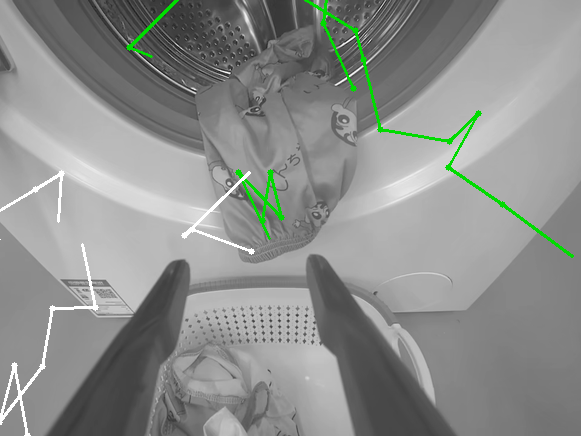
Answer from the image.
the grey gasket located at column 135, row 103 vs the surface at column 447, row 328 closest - the grey gasket located at column 135, row 103
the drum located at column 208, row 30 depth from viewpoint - 45 cm
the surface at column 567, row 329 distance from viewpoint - 45 cm
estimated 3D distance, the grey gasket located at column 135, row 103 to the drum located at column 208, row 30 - 31 cm
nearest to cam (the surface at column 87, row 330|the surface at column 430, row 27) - the surface at column 430, row 27
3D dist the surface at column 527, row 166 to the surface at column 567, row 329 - 34 cm
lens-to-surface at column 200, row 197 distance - 29 cm
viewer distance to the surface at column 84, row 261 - 33 cm
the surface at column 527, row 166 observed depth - 26 cm
